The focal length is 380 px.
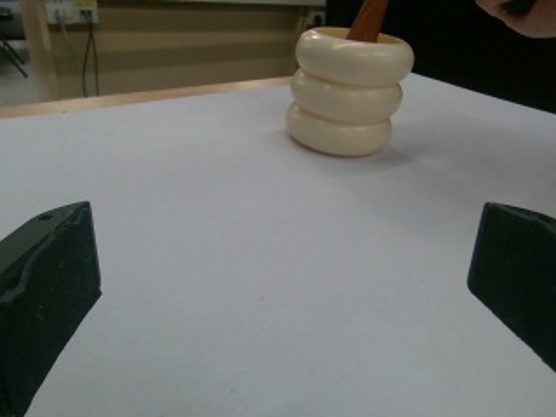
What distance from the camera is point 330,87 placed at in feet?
1.080

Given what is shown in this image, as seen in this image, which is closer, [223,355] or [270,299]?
[223,355]

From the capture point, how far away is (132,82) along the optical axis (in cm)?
150.1

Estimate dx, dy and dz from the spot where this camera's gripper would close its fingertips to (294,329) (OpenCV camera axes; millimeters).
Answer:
(8, 57, 74)

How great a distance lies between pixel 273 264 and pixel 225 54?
1.607 meters

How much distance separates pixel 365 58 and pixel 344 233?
0.150m

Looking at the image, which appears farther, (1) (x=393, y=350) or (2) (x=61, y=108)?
(2) (x=61, y=108)

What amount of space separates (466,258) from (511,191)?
0.429 feet

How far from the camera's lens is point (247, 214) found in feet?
0.862

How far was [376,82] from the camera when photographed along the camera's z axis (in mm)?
321

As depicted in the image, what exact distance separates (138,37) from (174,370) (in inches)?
61.28

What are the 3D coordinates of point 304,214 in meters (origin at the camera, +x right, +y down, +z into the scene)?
(0.018, 0.004, 0.272)

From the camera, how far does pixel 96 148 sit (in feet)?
1.042

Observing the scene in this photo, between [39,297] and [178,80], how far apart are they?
1.677m

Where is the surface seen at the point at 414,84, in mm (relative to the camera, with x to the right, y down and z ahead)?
(216, -199, 624)

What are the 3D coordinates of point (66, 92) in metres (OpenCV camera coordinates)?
(-0.819, -0.449, 1.388)

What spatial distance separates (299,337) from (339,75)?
22.4 centimetres

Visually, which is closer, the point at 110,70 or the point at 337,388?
the point at 337,388

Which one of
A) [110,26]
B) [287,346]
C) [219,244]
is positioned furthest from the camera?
[110,26]

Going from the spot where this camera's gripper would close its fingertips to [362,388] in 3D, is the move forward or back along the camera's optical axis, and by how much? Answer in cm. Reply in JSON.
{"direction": "forward", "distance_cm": 5.3}

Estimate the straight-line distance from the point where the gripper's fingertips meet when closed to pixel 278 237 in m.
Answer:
0.135

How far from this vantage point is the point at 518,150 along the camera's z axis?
43.5 centimetres

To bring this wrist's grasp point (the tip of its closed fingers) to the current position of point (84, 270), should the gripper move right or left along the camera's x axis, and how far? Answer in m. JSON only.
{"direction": "left", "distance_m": 0.042}

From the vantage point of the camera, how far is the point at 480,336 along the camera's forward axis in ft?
0.653

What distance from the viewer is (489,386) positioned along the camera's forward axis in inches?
6.90

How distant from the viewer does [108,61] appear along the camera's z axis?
4.649 ft

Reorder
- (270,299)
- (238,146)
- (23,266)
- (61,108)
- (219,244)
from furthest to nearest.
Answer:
1. (61,108)
2. (238,146)
3. (219,244)
4. (270,299)
5. (23,266)
